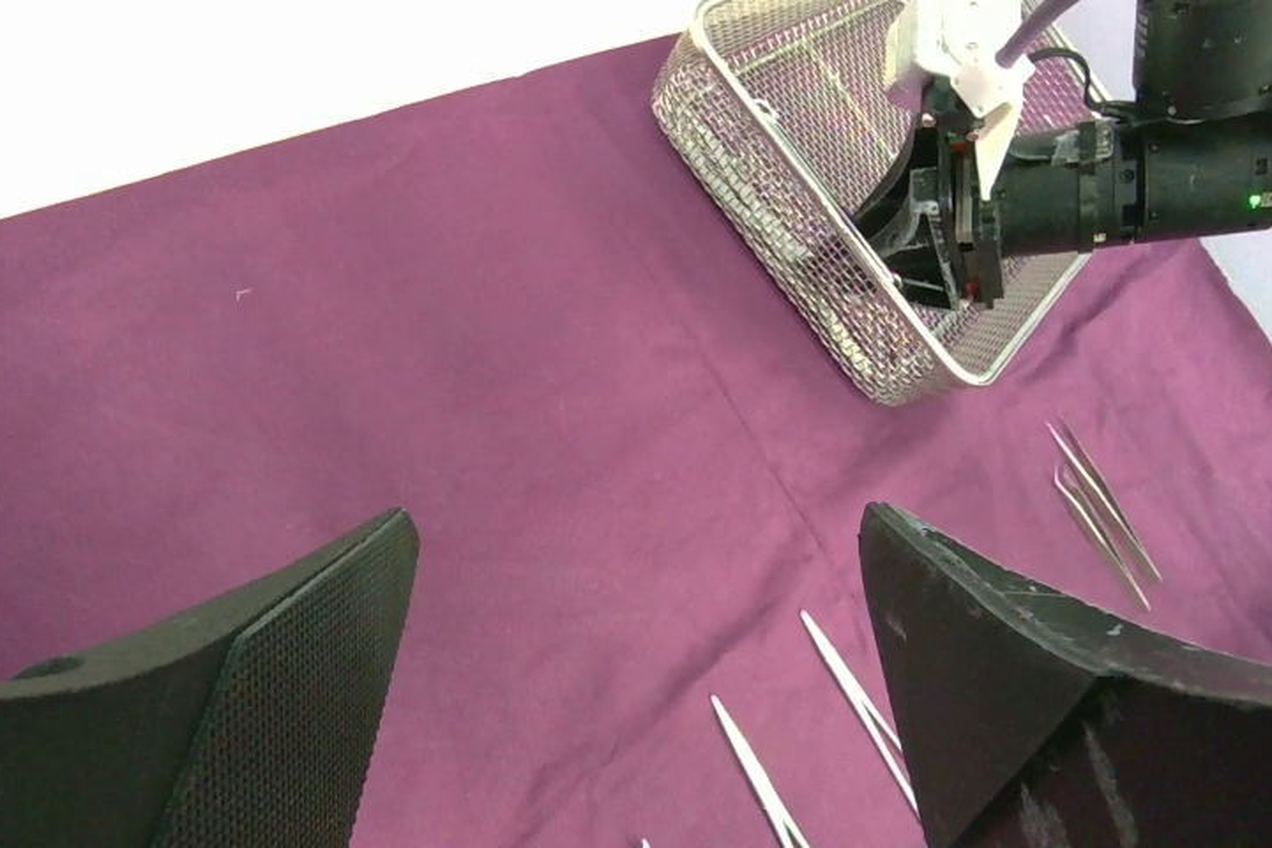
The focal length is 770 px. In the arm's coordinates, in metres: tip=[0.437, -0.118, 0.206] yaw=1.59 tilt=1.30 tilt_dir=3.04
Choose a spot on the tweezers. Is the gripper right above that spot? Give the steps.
Tweezers: at (753, 764)
Where the gripper would land: (447, 636)
Gap right in the picture ≈ 0.145 m
Gap up in the picture ≈ -0.048 m
Picture right, in the arm's axes = (cos(yaw), sin(yaw)) = (cos(1.59), sin(1.59)) = (-0.019, 1.000)
Picture up, in the arm's axes = (-sin(yaw), cos(yaw)) = (-1.000, -0.019)
Move = gap right × picture right + gap up × picture up = 0.145 × (-0.019, 1.000) + (-0.048) × (-1.000, -0.019) = (0.045, 0.146) m
New position = tip + move = (0.437, -0.118) + (0.045, 0.146) = (0.482, 0.028) m
Distance to move = √(0.045² + 0.146²) = 0.153 m
Lined up (within 0.02 m)? 0.153 ≥ 0.02, so no
